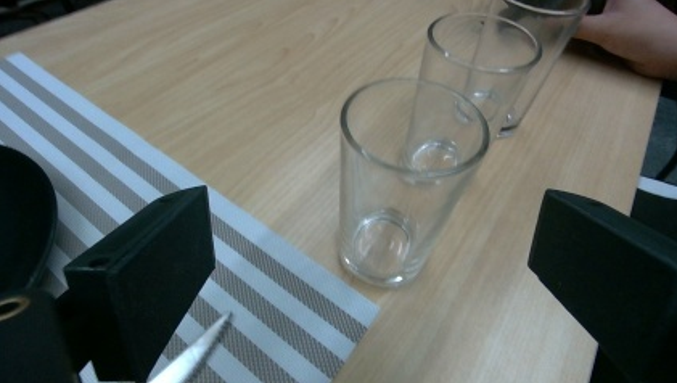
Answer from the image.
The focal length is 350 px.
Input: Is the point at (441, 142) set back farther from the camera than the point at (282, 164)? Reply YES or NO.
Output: NO
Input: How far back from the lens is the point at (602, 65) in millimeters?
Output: about 385 millimetres
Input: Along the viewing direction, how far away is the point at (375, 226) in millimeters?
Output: about 165 millimetres
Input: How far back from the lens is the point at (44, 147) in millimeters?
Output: about 281 millimetres
